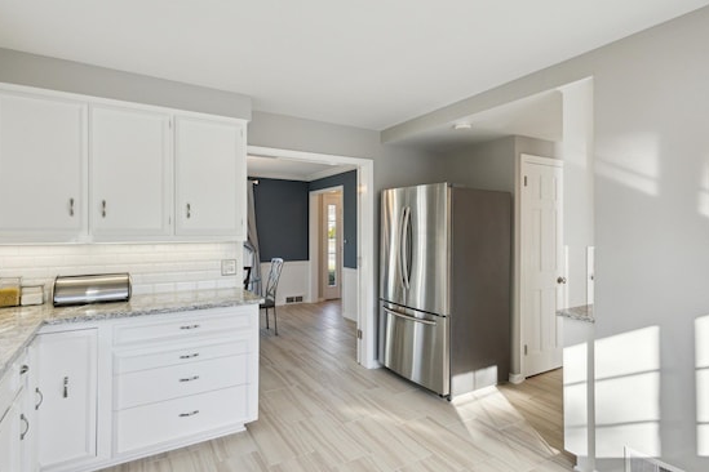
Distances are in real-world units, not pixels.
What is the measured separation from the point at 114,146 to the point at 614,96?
121 inches

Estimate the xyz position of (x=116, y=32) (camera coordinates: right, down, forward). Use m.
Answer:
(-1.29, -1.11, 2.11)

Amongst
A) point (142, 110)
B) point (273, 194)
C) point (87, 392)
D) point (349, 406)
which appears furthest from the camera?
point (273, 194)

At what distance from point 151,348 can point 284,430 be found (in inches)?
42.9

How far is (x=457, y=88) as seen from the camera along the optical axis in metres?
2.85

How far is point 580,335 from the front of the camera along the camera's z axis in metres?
2.28

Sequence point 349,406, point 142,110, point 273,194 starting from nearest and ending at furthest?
point 142,110 → point 349,406 → point 273,194

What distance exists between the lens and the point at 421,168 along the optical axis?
4.37 metres

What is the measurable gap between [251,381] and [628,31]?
312 cm

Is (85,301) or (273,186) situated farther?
(273,186)

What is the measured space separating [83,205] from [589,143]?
10.3ft

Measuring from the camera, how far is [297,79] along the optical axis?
2697 mm

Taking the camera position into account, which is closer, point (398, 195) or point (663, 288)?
point (663, 288)

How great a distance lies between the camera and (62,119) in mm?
2421

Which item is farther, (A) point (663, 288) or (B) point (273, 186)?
(B) point (273, 186)

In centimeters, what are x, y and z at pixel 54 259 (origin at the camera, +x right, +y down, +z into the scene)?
(-200, 16, 262)

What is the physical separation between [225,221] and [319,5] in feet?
5.60

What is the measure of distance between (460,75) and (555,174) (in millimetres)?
1922

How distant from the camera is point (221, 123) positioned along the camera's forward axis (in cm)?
293

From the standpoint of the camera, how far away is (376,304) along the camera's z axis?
4.02m

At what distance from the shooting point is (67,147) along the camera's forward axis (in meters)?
2.44

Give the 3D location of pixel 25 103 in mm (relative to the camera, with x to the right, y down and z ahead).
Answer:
(-1955, -788, 2328)

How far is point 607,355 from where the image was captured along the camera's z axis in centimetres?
211
